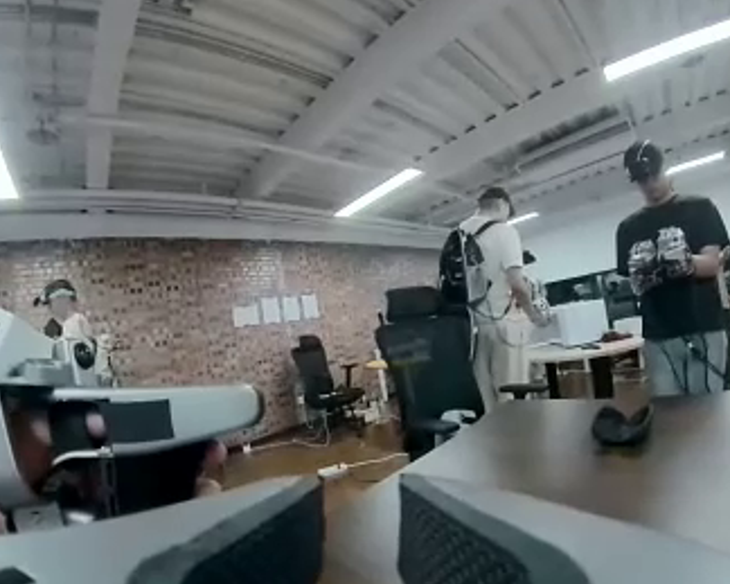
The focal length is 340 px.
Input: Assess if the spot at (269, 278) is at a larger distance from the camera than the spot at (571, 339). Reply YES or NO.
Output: YES
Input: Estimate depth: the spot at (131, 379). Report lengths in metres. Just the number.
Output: 2.85
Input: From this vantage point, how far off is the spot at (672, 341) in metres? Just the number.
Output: 1.05
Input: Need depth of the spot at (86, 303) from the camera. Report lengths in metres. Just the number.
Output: 2.70
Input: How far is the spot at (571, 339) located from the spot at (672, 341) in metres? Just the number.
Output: 0.84
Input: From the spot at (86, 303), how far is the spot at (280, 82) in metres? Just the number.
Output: 2.66
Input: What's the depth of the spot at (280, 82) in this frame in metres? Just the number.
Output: 2.36
